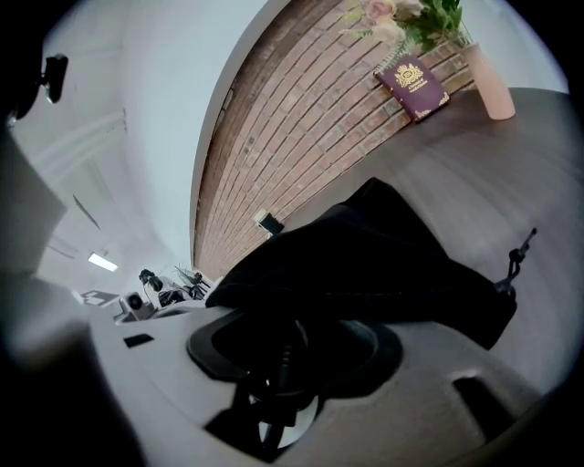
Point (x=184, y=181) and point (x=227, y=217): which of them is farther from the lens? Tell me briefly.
Point (x=227, y=217) lies farther out.
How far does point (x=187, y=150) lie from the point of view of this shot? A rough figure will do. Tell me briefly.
Depth: 26 in.
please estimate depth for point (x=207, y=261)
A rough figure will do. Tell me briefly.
That's 93 in.
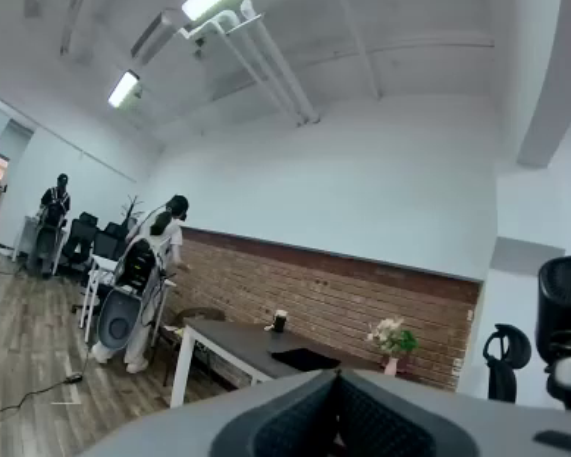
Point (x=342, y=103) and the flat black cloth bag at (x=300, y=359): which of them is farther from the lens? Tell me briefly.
Point (x=342, y=103) lies farther out.
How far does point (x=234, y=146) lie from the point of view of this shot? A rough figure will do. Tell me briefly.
Depth: 119 in.
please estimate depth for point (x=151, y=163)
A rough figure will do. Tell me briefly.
That's 185 in.
